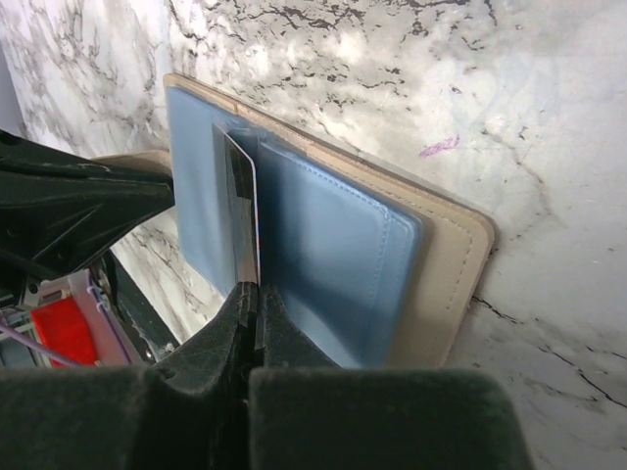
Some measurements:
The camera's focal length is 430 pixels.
**Depth order question: does pixel (x=86, y=264) come after pixel (x=370, y=271) going away from the camera?
[A] No [B] Yes**
[B]

**How far back is pixel (x=14, y=273) relative to pixel (x=398, y=316), as seen by the camera?
[A] 1.5 inches [B] 15.7 inches [C] 3.3 inches [D] 7.2 inches**
[C]

**Taking pixel (x=534, y=23) as the reference, how far behind it is pixel (x=379, y=292) in depth?
[A] 2.7 inches [B] 1.1 inches [C] 1.7 inches**
[C]

**How far into the scene is pixel (x=16, y=352), counting from the camera?
[A] 352.3 inches [B] 44.3 inches [C] 88.4 inches [D] 176.5 inches**
[C]

**how far between pixel (x=534, y=23) and pixel (x=379, y=292)
[A] 2.9 inches [B] 0.7 inches [C] 1.4 inches**
[A]

